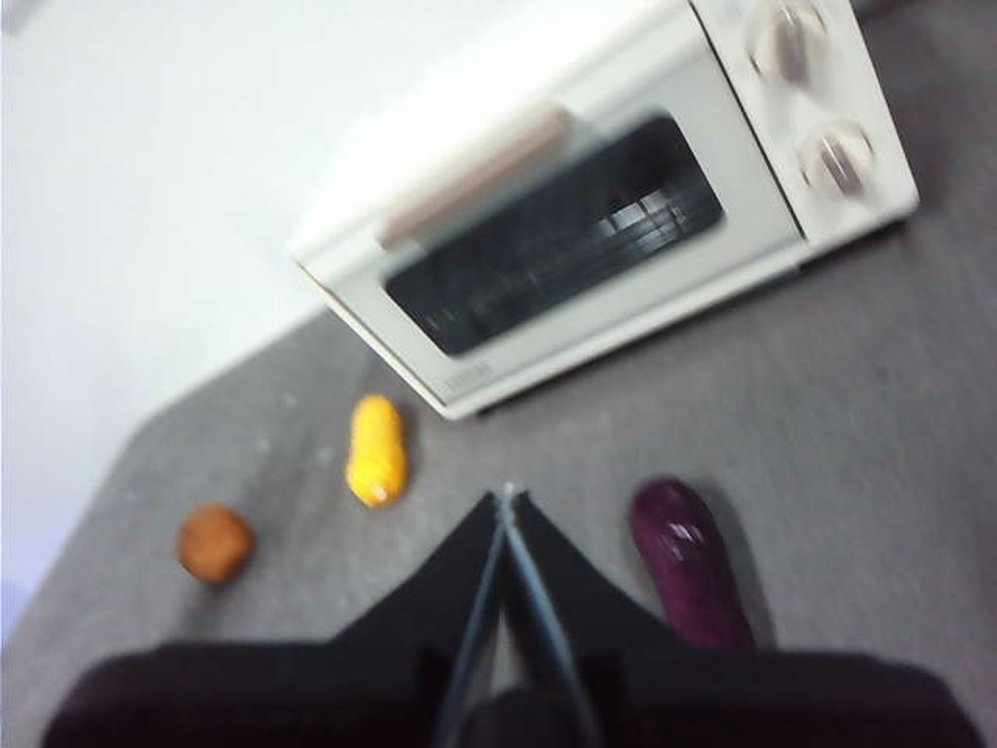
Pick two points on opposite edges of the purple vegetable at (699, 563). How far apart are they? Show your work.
Real size ≈ 4.0 cm
Edge pixels: (654, 583), (728, 552)
Apparent size = sqrt((728 - 654)^2 + (583 - 552)^2) = 80 px
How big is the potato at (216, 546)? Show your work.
Real size ≈ 6.9 cm
Edge pixels: (187, 517), (240, 570)
Apparent size = sqrt((240 - 187)^2 + (570 - 517)^2) = 75 px
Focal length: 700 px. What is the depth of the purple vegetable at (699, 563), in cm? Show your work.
Distance from the camera = focal length * real size / apparent size = 700 * 4.0 / 80 = 35.0 cm
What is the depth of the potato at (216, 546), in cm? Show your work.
Distance from the camera = focal length * real size / apparent size = 700 * 6.9 / 75 = 64.4 cm
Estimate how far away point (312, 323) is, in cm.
97.7
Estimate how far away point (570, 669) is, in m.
0.076
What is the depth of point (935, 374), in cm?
36.4
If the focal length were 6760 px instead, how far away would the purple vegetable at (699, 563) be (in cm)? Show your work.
Distance from the camera = focal length * real size / apparent size = 6760 * 4.0 / 80 = 338.0 cm
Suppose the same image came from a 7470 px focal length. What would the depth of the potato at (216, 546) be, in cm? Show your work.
Distance from the camera = focal length * real size / apparent size = 7470 * 6.9 / 75 = 687.2 cm
